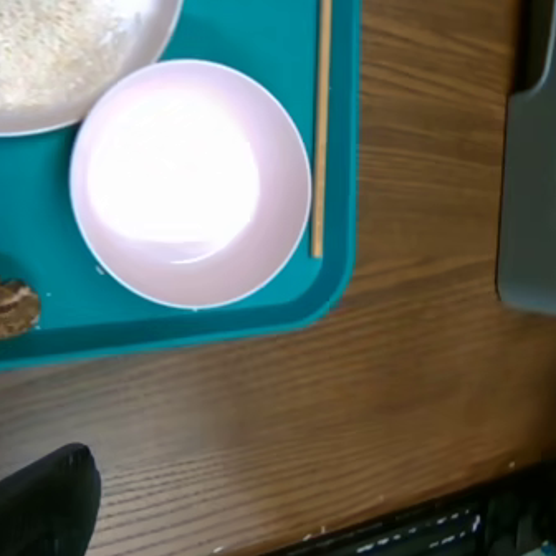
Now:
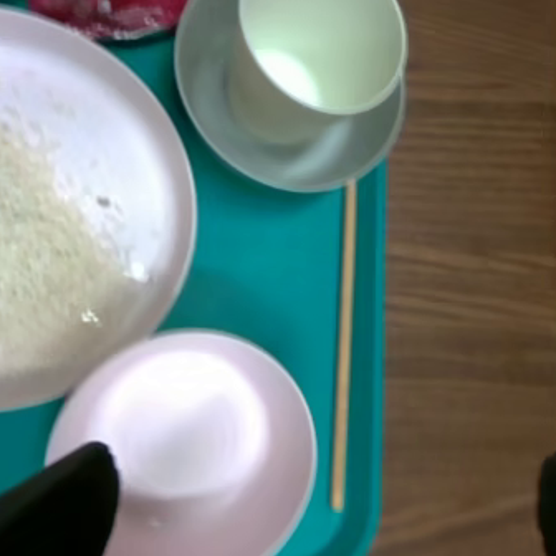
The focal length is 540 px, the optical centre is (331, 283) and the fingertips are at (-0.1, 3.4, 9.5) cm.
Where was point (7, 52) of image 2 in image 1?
out of view
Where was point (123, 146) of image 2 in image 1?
out of view
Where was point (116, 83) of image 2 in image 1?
out of view
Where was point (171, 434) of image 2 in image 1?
[176, 171]
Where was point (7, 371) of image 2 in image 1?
[0, 103]
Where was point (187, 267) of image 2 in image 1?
[180, 2]
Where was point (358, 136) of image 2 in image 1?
out of view
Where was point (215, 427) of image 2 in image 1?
[216, 166]
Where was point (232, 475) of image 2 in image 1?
[233, 214]
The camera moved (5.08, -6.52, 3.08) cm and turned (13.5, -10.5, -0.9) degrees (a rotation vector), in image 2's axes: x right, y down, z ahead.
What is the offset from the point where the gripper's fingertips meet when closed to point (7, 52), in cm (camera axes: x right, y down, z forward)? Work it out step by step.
Match in image 1: out of view, so can't triangulate
Depth by eye ≈ 25.2 cm
Right of the camera ≈ -15.3 cm
Down from the camera ≈ -10.9 cm
From the fingertips = (right, down, depth) - fingertips = (-15.3, -10.9, 25.2) - (-0.1, 3.4, 9.5) = (-15.2, -14.3, 15.7) cm
Is that point where the fingertips would close? no
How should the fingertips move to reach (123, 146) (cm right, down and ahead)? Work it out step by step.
Match in image 1: out of view, so can't triangulate
Depth by eye ≈ 27.5 cm
Right of the camera = (x - centre x) * depth / focal length = (123 - 331) * 27.5 / 540 = -10.6 cm
Down from the camera = (y - centre y) * depth / focal length = (146 - 283) * 27.5 / 540 = -7.0 cm
From the fingertips = (right, down, depth) - fingertips = (-10.6, -7.0, 27.5) - (-0.1, 3.4, 9.5) = (-10.5, -10.4, 18.0) cm
Is that point where the fingertips would close? no
